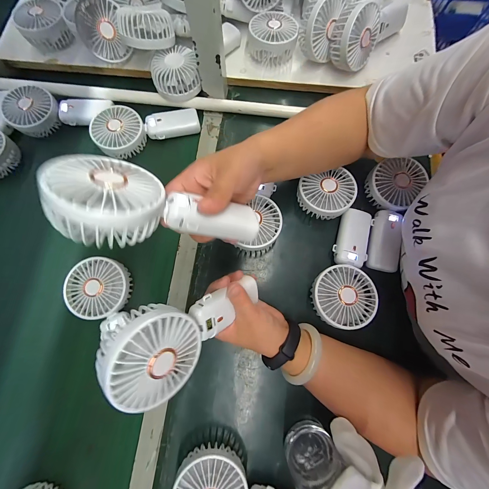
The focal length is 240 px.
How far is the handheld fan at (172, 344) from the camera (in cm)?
26.4
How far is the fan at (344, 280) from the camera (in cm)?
37.0
